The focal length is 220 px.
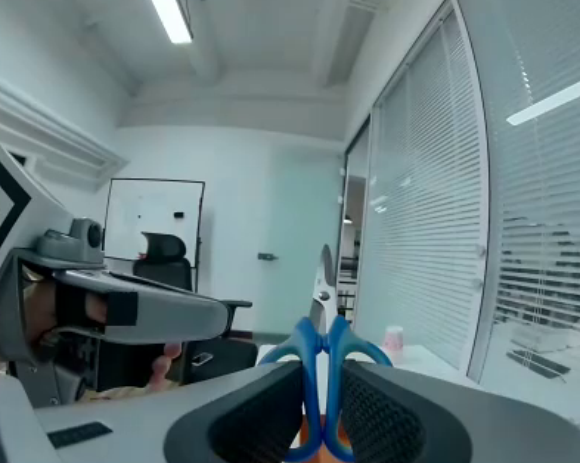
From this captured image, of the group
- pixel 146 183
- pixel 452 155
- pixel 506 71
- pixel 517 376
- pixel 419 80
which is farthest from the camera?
pixel 146 183

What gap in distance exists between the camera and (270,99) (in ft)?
8.682

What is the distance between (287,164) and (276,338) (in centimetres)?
199.0

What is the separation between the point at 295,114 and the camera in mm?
2618

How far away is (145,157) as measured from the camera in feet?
8.525

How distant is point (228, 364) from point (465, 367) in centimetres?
118.3

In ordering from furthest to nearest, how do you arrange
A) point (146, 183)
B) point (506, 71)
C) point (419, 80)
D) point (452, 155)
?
1. point (146, 183)
2. point (419, 80)
3. point (452, 155)
4. point (506, 71)

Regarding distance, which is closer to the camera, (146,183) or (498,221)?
(498,221)

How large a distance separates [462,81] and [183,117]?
116.70 inches

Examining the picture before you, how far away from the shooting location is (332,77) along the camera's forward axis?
2.635 metres

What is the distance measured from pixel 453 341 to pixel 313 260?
1.925 meters

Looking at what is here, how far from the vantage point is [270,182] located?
2.529 metres

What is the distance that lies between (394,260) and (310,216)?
4.909ft

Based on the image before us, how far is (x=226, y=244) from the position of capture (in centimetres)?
248.8

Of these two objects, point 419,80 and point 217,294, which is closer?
point 419,80

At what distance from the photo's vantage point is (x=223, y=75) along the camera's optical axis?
2.699 meters

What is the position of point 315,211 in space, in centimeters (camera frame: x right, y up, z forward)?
(27.6, 22.5, 249.0)

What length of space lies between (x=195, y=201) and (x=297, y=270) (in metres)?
1.300

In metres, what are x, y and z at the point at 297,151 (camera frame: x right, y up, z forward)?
(0.069, 0.939, 2.560)

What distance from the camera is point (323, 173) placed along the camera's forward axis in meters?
2.529

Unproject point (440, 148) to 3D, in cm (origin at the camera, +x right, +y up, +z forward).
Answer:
(60.2, 35.9, 76.5)

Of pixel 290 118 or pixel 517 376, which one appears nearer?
pixel 517 376

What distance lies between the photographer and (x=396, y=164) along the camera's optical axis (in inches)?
46.72
